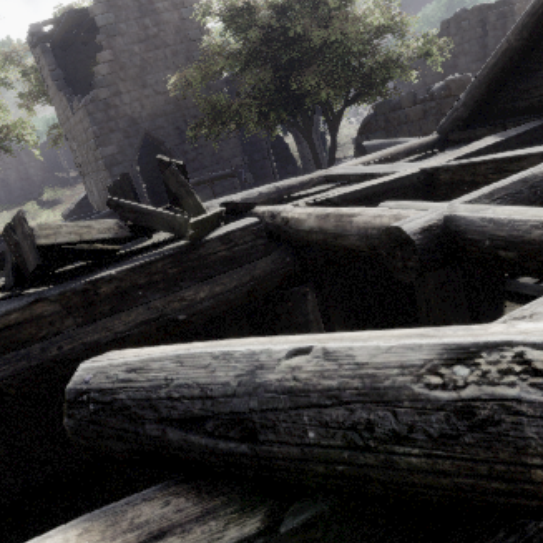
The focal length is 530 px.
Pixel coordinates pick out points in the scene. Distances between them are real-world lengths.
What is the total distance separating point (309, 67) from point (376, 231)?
12.1 metres

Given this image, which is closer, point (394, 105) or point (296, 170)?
point (394, 105)

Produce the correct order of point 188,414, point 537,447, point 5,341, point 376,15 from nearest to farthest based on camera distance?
1. point 537,447
2. point 188,414
3. point 5,341
4. point 376,15

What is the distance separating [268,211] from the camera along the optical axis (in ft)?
19.9

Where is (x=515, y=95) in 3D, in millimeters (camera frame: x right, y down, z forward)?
(3525, -2579, 8361)

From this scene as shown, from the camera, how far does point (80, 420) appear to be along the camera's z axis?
5.95ft

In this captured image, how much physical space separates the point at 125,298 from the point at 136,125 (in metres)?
17.5

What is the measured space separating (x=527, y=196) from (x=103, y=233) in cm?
374

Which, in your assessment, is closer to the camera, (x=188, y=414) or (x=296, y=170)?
(x=188, y=414)

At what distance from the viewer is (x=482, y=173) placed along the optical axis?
230 inches

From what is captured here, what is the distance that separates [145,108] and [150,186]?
6511 millimetres

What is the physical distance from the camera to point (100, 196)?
23.5 m

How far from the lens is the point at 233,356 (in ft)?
5.26

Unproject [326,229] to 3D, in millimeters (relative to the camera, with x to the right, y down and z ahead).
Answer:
(466, -372, 4928)

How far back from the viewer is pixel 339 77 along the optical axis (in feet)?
50.3

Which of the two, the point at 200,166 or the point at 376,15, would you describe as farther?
the point at 200,166

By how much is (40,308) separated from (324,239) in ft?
8.93

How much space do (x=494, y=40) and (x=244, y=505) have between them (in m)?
25.7

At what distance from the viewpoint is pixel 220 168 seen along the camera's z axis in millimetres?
23058

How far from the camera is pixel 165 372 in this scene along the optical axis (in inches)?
66.8

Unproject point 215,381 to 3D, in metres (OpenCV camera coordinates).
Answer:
(-0.18, 0.33, 1.57)

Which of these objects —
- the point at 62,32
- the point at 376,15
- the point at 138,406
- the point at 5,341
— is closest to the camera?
the point at 138,406

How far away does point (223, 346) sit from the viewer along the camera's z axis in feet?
5.43
